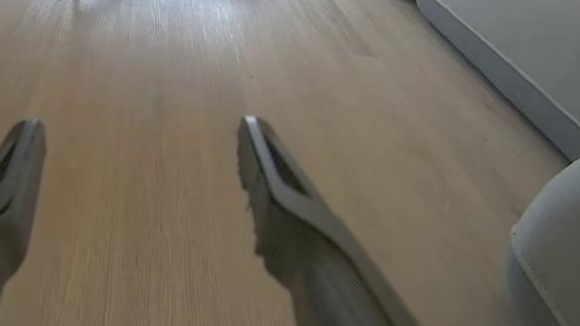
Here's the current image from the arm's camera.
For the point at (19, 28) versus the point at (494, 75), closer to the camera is the point at (19, 28).
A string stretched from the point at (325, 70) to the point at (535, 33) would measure 1.6 feet.
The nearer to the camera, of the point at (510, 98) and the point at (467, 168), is the point at (467, 168).
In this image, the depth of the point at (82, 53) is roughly 3.3 feet.
